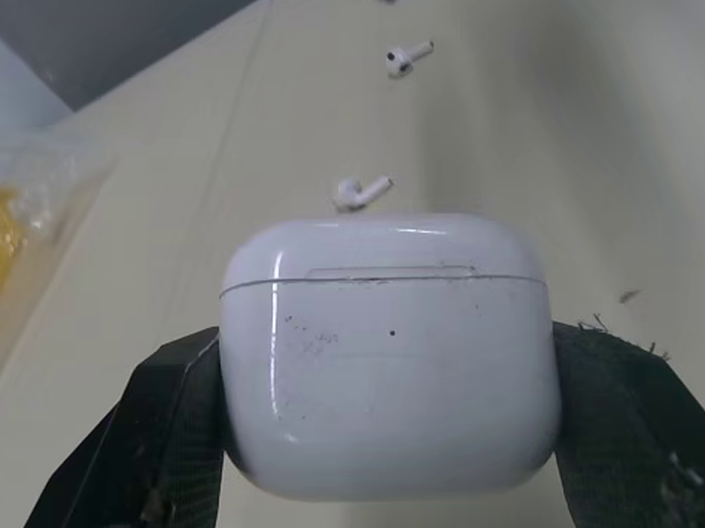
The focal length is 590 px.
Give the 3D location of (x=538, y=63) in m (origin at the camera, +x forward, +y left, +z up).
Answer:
(0.291, -0.090, 0.097)

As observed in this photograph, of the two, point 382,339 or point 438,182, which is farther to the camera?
point 438,182

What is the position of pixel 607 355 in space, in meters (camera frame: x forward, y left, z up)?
(0.080, -0.035, -0.013)

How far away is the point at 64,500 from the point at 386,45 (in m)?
0.371

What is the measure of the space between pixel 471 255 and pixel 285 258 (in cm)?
2.8

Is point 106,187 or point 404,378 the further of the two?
point 106,187

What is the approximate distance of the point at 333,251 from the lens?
8.9 cm

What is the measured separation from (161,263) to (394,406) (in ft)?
1.032

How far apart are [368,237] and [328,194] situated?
0.745 feet

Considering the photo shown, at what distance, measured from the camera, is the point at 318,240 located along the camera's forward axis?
90 millimetres

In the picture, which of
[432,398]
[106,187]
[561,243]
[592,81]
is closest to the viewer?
[432,398]

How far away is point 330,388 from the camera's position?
7.9 centimetres

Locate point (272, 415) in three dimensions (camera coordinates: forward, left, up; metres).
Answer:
(0.079, 0.011, -0.021)

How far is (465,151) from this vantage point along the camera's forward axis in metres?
0.277

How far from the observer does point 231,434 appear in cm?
8.3

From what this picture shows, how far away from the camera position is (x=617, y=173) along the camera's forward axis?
221mm

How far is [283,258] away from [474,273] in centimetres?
2.9

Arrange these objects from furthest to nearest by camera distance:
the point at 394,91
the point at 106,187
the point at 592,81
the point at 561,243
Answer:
the point at 106,187, the point at 394,91, the point at 592,81, the point at 561,243

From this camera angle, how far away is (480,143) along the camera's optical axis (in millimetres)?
275

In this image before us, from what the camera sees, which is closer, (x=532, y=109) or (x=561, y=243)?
(x=561, y=243)

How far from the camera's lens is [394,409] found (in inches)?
3.07

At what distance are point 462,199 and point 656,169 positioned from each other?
2.97 inches

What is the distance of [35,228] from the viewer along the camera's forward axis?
480 millimetres
